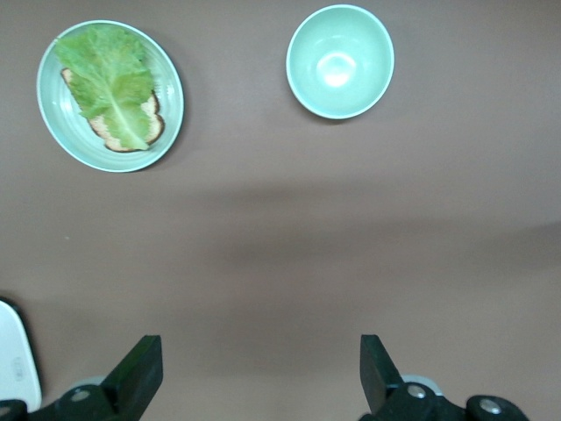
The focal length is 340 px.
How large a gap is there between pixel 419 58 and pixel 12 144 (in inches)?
23.95

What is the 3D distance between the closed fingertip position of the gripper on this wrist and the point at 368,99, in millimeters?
378

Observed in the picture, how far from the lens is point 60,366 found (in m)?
0.595

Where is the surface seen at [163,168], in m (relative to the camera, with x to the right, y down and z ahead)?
(-0.181, -0.069, 0.512)

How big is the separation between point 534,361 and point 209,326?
1.848 ft

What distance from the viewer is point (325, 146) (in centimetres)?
50.3

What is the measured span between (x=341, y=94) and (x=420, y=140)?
0.137 metres

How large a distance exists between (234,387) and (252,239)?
10.93 inches

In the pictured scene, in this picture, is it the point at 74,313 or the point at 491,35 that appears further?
the point at 74,313

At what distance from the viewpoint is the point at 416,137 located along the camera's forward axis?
1.636 feet

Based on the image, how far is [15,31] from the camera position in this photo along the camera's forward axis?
0.469 metres

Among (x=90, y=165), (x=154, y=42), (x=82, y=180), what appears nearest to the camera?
(x=154, y=42)

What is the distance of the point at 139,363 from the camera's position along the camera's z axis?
128 millimetres

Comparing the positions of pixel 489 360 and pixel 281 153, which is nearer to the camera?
pixel 281 153

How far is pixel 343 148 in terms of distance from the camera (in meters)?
0.503

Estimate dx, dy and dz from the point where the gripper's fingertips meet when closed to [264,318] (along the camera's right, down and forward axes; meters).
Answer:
(-0.022, 0.113, 0.404)

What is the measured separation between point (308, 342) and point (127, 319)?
310mm

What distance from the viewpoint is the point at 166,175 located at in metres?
0.515

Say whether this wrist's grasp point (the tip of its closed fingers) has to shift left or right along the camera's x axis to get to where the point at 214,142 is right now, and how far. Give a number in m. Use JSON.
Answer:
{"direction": "left", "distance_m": 0.092}

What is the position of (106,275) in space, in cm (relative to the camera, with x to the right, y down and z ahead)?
(-29.0, 10.1, 55.3)

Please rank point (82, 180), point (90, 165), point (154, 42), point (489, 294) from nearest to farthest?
point (154, 42), point (90, 165), point (82, 180), point (489, 294)

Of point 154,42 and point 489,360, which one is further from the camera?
point 489,360

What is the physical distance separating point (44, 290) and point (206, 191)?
1.072ft

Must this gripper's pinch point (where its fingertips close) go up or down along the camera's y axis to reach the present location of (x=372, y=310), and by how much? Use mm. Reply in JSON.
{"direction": "down", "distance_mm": 99}

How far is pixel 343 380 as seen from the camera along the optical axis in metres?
0.596

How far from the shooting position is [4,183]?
519 millimetres

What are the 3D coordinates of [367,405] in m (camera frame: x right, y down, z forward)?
(0.152, 0.345, 0.608)
